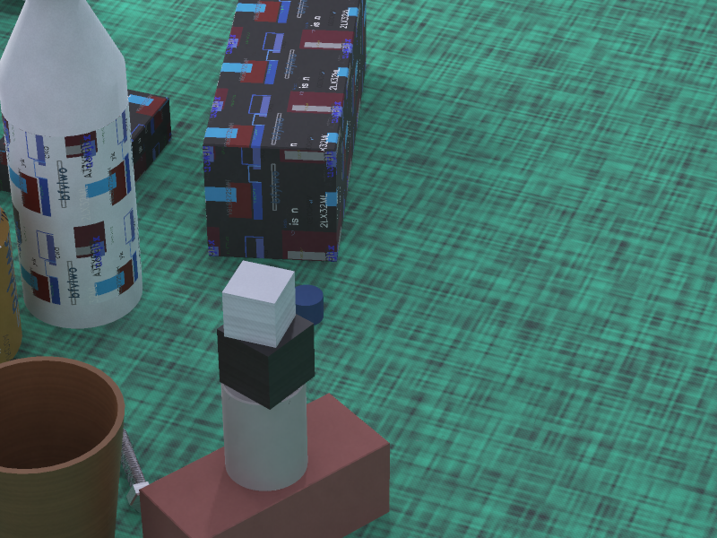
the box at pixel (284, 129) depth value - 117 cm
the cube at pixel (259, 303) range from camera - 93 cm
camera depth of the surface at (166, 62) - 136 cm
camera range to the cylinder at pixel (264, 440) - 97 cm
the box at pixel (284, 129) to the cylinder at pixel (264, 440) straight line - 25 cm
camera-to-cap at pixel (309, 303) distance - 115 cm
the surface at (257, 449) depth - 97 cm
